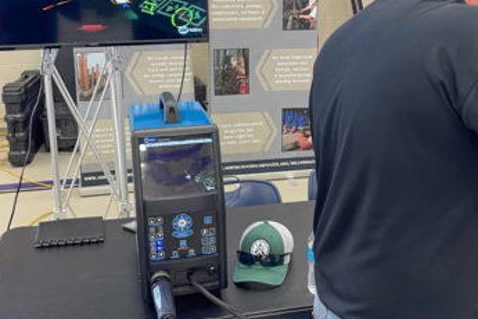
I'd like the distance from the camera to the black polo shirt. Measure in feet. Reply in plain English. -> The camera sees the black polo shirt at a depth of 6.1 ft.
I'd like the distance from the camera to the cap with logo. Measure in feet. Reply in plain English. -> The camera sees the cap with logo at a depth of 8.1 ft.
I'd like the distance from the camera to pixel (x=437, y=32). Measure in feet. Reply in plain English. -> The camera sees pixel (x=437, y=32) at a depth of 6.0 ft.
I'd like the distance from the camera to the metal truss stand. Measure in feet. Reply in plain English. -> The camera sees the metal truss stand at a depth of 10.6 ft.
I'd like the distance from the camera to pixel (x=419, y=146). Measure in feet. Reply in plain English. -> The camera sees pixel (x=419, y=146) at a depth of 6.1 ft.
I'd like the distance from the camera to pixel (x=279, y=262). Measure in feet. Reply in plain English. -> The camera sees pixel (x=279, y=262) at a depth of 8.2 ft.
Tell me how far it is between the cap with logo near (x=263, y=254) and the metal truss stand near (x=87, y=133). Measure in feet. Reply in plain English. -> The 3D distance between the cap with logo near (x=263, y=254) and the metal truss stand near (x=87, y=133) comes to 3.5 ft.
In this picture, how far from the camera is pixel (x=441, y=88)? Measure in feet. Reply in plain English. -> Seen from the camera, pixel (x=441, y=88) lies at a depth of 5.9 ft.
